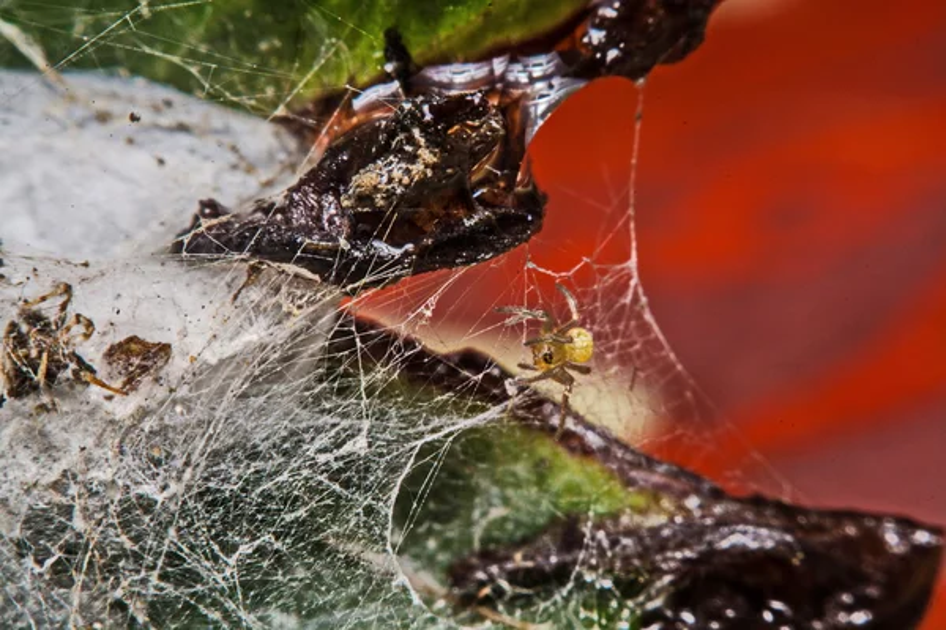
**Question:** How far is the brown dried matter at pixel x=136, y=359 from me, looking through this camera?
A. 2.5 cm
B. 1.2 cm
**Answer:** A

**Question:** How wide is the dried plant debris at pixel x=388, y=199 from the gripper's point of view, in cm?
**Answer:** 0.5 cm

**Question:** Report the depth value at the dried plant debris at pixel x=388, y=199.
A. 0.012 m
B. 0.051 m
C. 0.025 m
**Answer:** C

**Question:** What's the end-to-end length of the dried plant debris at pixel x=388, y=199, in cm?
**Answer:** 1.0 cm

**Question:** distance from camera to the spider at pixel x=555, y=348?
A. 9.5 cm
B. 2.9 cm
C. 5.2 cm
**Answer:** B

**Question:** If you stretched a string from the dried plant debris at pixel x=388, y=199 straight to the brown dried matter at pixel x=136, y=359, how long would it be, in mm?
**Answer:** 8 mm

